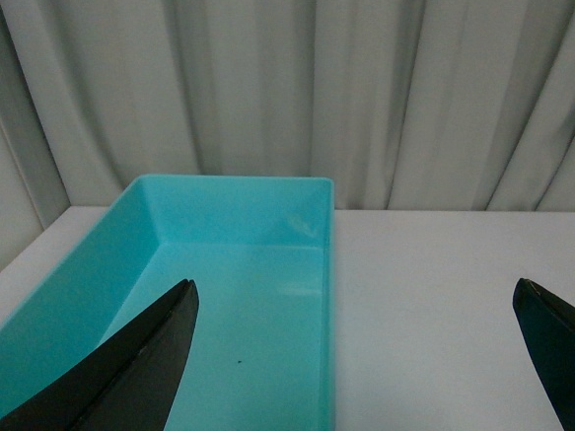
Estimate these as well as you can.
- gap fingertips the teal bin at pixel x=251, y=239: 17 in
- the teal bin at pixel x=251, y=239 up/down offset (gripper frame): down: 9 in
